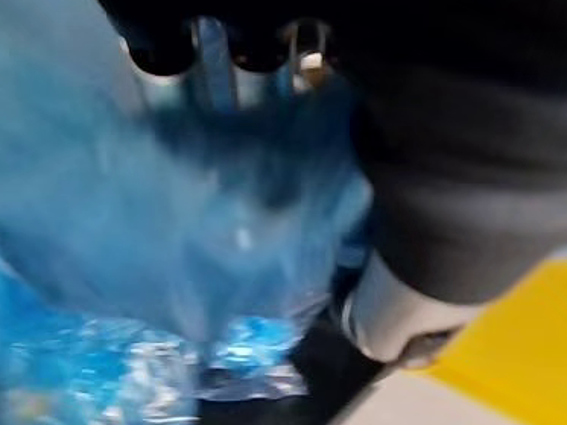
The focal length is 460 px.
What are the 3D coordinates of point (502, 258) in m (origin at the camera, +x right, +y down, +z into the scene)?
(0.040, 0.008, 0.081)

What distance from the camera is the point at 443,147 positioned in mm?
65

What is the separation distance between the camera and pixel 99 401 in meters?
0.208

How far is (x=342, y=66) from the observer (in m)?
0.067

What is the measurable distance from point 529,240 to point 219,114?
3.32 inches

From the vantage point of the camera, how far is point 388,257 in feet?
0.295

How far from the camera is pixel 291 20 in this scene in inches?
2.87

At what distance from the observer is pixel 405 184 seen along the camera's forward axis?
7.0 cm

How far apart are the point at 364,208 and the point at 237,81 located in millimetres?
45

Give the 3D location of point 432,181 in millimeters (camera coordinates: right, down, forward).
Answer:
(22, -5, 69)

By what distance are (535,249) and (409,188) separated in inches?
1.14

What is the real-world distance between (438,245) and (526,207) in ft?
0.048

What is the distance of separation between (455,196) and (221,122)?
0.076 metres

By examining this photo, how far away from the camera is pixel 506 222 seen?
2.76 inches

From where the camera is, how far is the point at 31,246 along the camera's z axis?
0.651ft

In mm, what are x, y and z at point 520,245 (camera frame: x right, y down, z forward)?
(41, 5, 76)

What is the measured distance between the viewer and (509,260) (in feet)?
0.269
